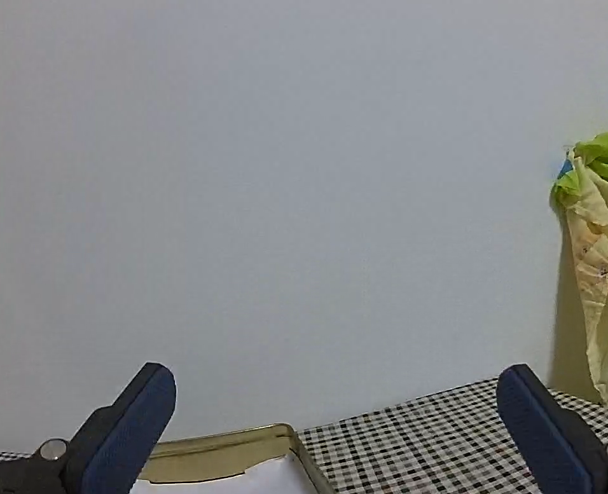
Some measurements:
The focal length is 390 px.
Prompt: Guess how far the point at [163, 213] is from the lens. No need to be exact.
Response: ~16 in

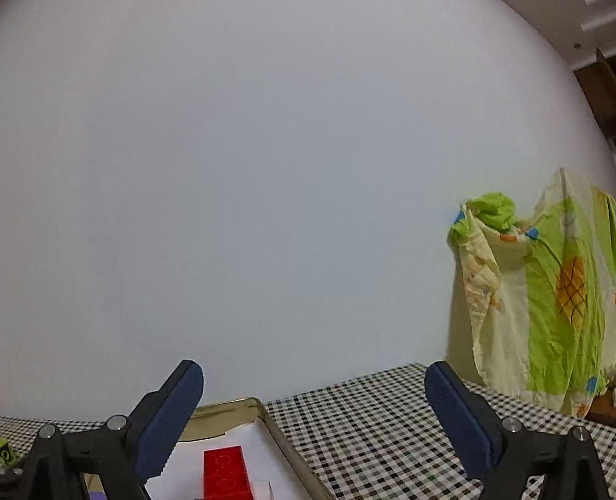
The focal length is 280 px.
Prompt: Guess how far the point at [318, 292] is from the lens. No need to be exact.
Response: ~17 in

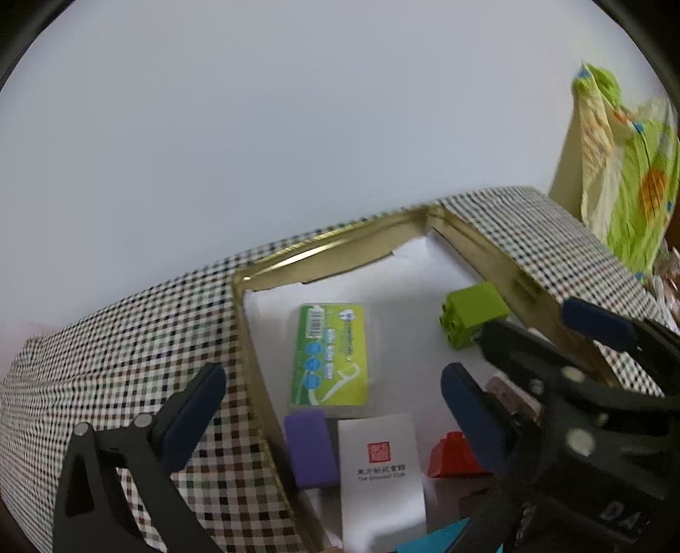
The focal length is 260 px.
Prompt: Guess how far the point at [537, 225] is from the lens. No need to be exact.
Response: ~11 in

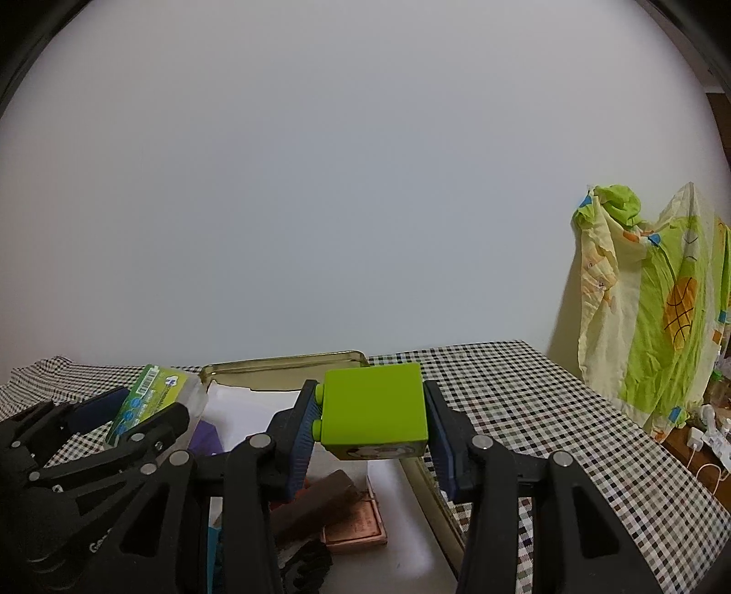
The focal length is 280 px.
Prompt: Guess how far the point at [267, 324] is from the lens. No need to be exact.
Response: ~15 in

